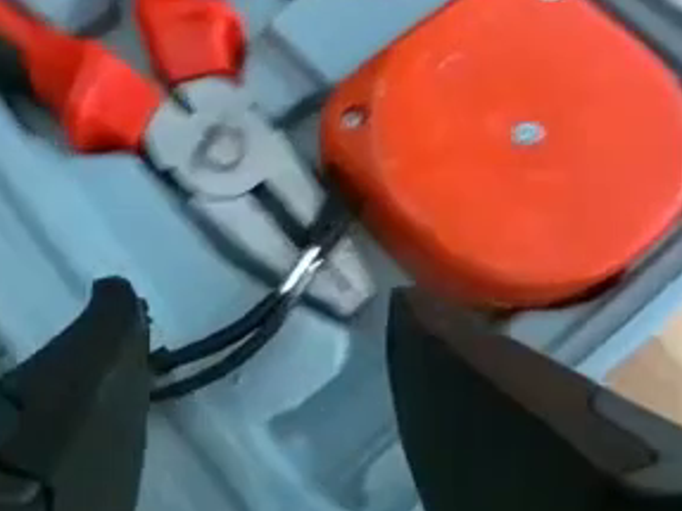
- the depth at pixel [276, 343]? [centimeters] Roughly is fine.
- Around 14 centimeters.
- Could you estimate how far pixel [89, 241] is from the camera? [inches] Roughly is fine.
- Around 6 inches.
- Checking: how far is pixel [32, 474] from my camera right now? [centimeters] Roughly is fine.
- Around 6 centimeters.
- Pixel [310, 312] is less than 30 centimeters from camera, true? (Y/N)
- Y.
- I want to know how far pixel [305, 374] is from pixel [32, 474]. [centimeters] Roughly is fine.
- Around 8 centimeters.
